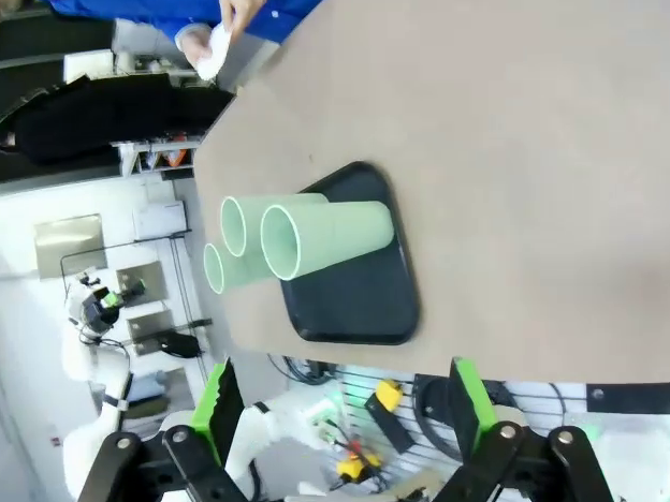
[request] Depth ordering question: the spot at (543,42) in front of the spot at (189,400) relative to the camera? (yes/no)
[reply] Yes
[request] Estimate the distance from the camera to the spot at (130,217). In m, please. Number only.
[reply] 3.829
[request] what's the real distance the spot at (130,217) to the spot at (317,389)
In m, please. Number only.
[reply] 3.664
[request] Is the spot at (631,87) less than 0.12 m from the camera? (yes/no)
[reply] No
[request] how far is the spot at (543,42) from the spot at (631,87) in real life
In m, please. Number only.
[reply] 0.100
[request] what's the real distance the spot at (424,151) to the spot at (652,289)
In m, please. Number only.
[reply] 0.299
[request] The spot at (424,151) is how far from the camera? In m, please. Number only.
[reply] 0.453
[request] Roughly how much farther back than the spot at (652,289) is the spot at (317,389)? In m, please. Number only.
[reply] 0.708
